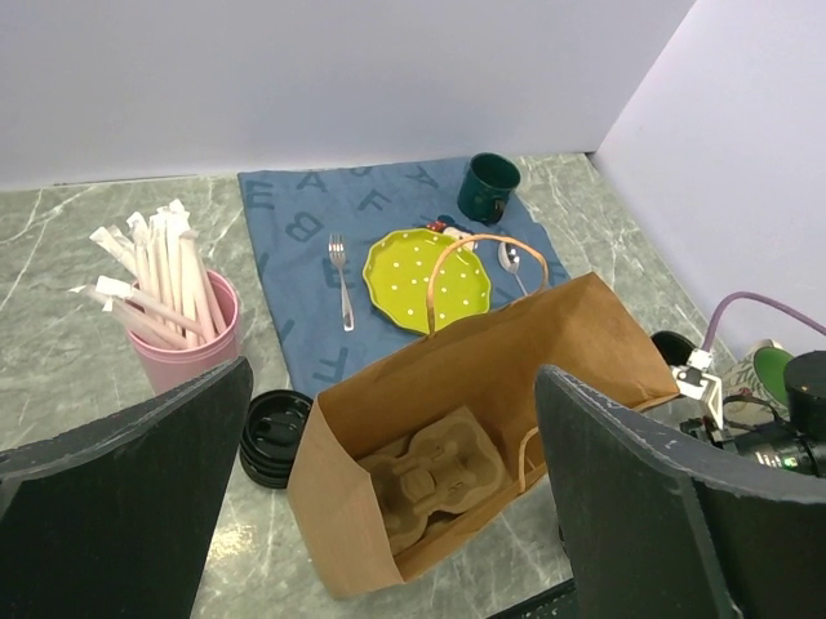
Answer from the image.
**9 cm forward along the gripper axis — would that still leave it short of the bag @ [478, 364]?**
Yes.

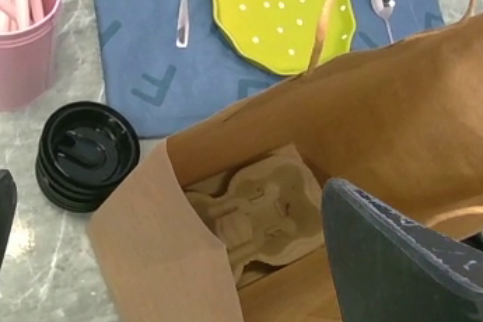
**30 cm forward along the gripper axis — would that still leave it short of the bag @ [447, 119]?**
No.

